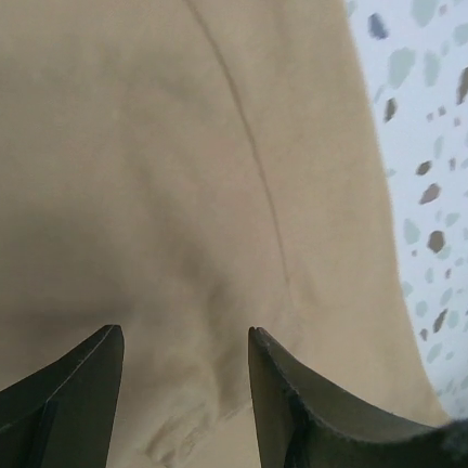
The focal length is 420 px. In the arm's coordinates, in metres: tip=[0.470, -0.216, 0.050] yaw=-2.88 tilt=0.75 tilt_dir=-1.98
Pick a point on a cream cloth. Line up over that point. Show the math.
Cream cloth: pixel (153, 167)
Going straight down, the gripper lands at: (141, 298)
Error right in the image ≈ 0.006 m
Error up in the image ≈ 0.054 m
Image right, in the arm's axes = (cos(yaw), sin(yaw)) = (cos(-2.88), sin(-2.88)) = (-0.966, -0.259)
Image up, in the arm's axes = (-sin(yaw), cos(yaw)) = (0.259, -0.966)
Move = error right · image right + error up · image up = 0.006 · (-0.966, -0.259) + 0.054 · (0.259, -0.966) = (0.008, -0.054) m
New position = tip + move = (0.470, -0.216) + (0.008, -0.054) = (0.478, -0.270) m
Distance to move = √(0.008² + (-0.054)²) = 0.055 m
Lined up already (within 0.02 m)? 0.055 ≥ 0.02, so no
